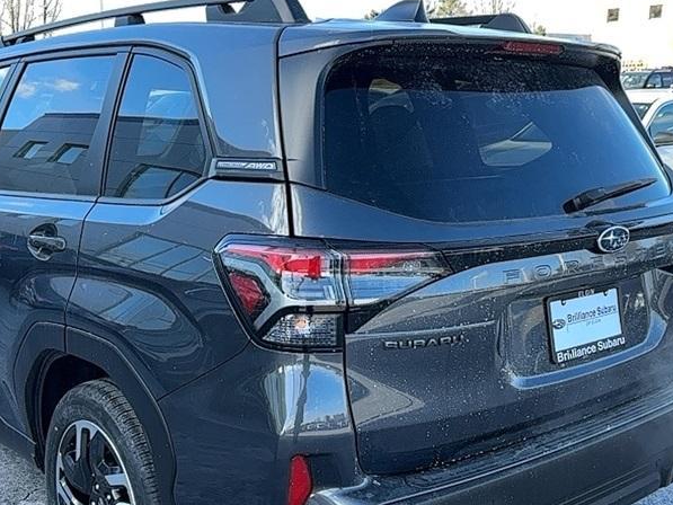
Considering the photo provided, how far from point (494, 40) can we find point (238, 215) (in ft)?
3.02

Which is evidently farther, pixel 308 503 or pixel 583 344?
pixel 583 344

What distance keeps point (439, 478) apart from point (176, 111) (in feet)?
4.21

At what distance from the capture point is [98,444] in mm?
2663

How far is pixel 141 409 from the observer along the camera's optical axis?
2.41m

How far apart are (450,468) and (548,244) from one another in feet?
2.13

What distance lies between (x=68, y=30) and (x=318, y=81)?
1.69m

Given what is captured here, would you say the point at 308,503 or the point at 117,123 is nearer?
the point at 308,503

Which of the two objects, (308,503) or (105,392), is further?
(105,392)

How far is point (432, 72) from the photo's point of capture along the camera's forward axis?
2421 mm

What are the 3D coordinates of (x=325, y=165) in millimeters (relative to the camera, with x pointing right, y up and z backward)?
(-29, 216, -2167)

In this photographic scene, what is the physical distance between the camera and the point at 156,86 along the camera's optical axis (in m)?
2.67

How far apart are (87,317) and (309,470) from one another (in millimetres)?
917

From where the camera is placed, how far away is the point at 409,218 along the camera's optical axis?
2.16 meters

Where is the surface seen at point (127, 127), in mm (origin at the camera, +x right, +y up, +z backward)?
(-663, 395, -2748)

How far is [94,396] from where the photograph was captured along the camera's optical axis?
8.58 ft

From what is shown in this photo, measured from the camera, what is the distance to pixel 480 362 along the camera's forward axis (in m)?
2.25

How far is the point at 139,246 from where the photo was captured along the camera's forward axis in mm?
2437

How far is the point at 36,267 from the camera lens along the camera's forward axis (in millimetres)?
2848

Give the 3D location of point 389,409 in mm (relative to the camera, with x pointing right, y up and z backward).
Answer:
(128, -382, -2110)

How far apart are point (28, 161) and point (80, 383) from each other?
88cm
